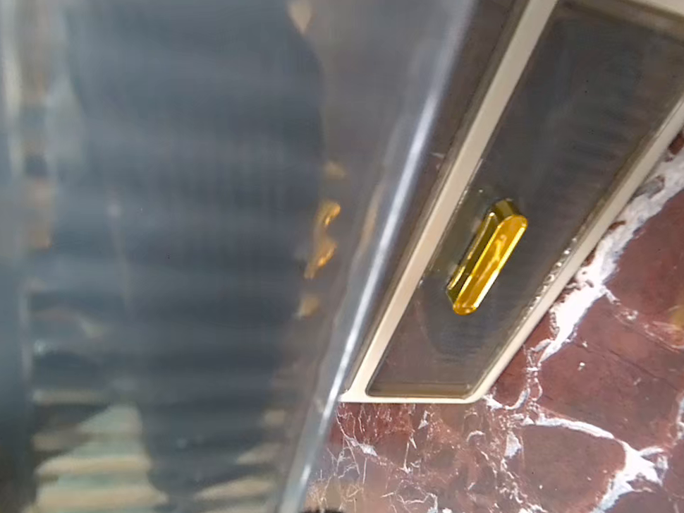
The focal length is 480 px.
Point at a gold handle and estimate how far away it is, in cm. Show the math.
Position in the image: (500, 233)
Opposite edges: (454, 311), (514, 206)
Span in pixels = sqrt((514 - 454)**2 + (311 - 206)**2) = 121 px
True span ~ 4.9 cm
Depth = focal length * true span / span in pixels = 480 * 4.9 / 121 = 19.4 cm
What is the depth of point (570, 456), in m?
0.22
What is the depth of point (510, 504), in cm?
25.3
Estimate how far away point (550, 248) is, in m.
0.20
